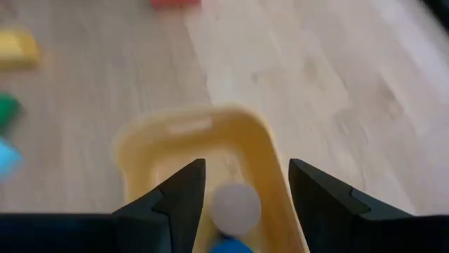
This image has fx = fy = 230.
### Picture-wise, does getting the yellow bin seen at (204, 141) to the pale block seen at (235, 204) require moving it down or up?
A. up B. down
B

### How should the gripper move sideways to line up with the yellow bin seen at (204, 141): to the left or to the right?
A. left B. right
A

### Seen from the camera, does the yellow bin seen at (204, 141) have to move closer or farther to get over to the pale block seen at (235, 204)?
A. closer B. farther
A

